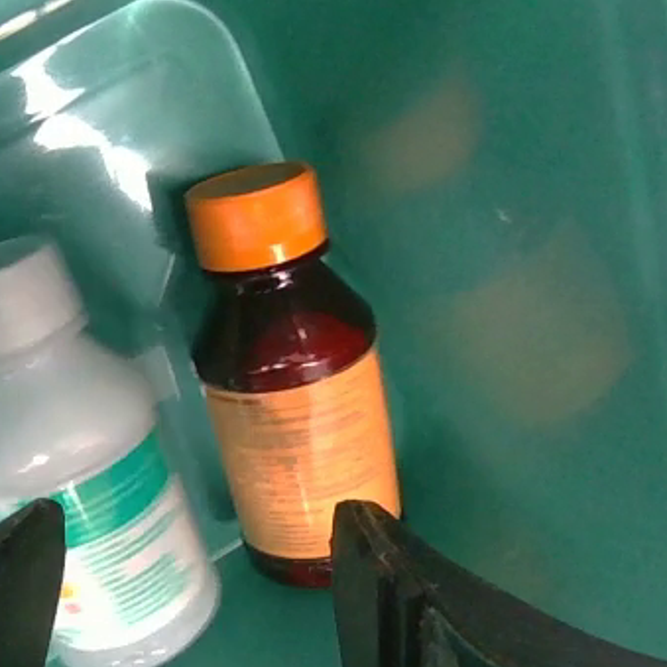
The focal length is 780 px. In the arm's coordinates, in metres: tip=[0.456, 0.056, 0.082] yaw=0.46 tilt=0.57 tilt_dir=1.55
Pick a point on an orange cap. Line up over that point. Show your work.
Orange cap: at (258, 219)
Spot straight below the gripper: (164, 455)
Gap right in the image ≈ 0.021 m
Gap up in the image ≈ 0.051 m
Image right, in the arm's axes = (cos(yaw), sin(yaw)) = (cos(0.46), sin(0.46)) = (0.896, 0.444)
Image up, in the arm's axes = (-sin(yaw), cos(yaw)) = (-0.444, 0.896)
Move = gap right × image right + gap up × image up = 0.021 × (0.896, 0.444) + 0.051 × (-0.444, 0.896) = (-0.004, 0.055) m
Target = tip + move = (0.456, 0.056) + (-0.004, 0.055) = (0.452, 0.111) m
Distance to move = √((-0.004)² + 0.055²) = 0.055 m
Already lined up (within 0.02 m)? 0.055 ≥ 0.02, so no
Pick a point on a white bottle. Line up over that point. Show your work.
White bottle: at (61, 412)
Spot straight below the gripper: (164, 455)
Gap right in the image ≈ -0.022 m
Gap up in the image ≈ 0.012 m
Image right, in the arm's axes = (cos(yaw), sin(yaw)) = (cos(0.46), sin(0.46)) = (0.896, 0.444)
Image up, in the arm's axes = (-sin(yaw), cos(yaw)) = (-0.444, 0.896)
Move = gap right × image right + gap up × image up = -0.022 × (0.896, 0.444) + 0.012 × (-0.444, 0.896) = (-0.025, 0.001) m
Target = tip + move = (0.456, 0.056) + (-0.025, 0.001) = (0.431, 0.057) m
Distance to move = √((-0.025)² + 0.001²) = 0.025 m
Already lined up (within 0.02 m)? 0.025 ≥ 0.02, so no
